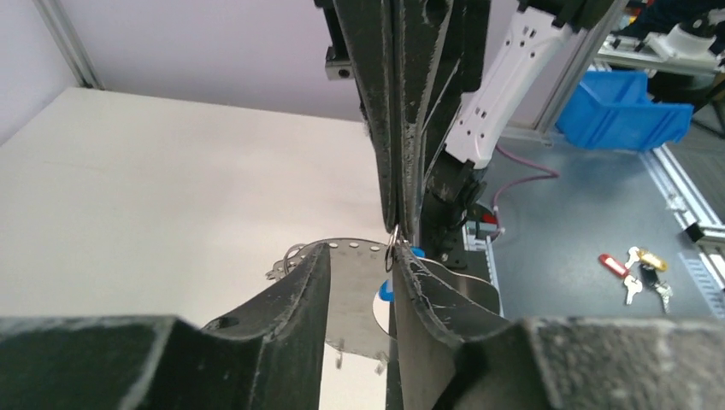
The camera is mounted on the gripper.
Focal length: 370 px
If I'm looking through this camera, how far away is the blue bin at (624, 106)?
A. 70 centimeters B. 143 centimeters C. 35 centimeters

A.

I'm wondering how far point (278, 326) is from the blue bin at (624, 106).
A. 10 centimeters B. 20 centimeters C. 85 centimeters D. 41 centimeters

C.

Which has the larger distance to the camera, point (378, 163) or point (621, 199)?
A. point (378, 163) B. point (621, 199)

B.

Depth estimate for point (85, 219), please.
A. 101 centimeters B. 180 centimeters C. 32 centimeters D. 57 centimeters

D.

